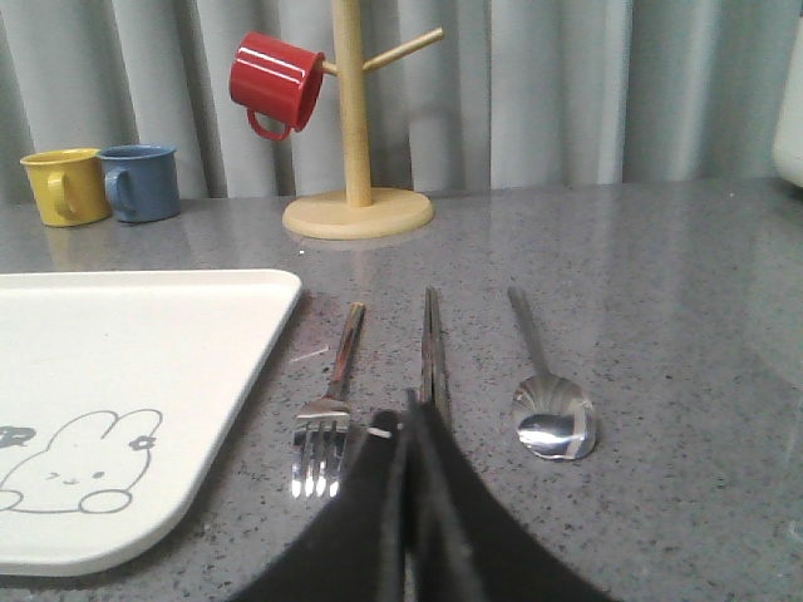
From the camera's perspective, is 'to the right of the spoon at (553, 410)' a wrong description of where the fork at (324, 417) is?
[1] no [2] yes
2
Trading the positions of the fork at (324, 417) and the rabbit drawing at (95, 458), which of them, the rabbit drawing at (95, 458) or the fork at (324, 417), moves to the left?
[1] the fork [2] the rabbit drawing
1
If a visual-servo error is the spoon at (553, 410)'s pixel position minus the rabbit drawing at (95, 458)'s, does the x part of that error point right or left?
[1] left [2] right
2
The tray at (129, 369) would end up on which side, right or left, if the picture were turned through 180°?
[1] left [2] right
2
